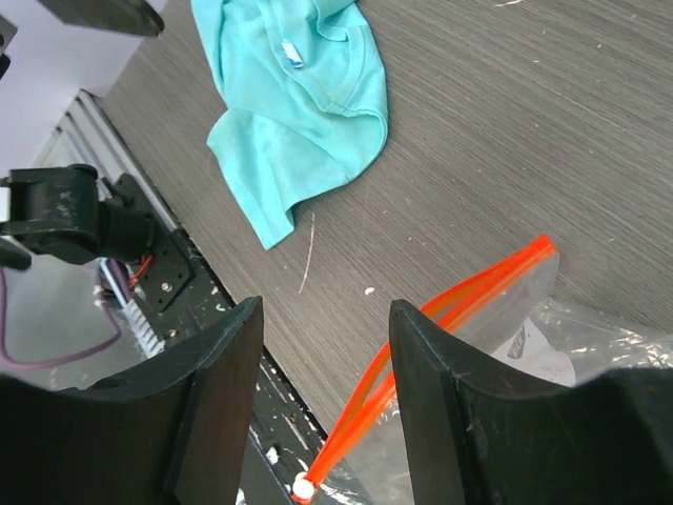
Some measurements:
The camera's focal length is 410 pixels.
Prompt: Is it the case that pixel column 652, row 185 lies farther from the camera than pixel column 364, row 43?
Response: No.

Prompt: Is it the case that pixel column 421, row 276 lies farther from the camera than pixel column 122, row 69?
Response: No.

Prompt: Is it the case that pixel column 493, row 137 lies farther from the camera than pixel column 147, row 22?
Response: Yes.

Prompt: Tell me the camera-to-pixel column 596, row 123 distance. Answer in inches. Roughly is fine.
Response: 12

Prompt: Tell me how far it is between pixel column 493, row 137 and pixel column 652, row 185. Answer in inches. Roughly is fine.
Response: 4

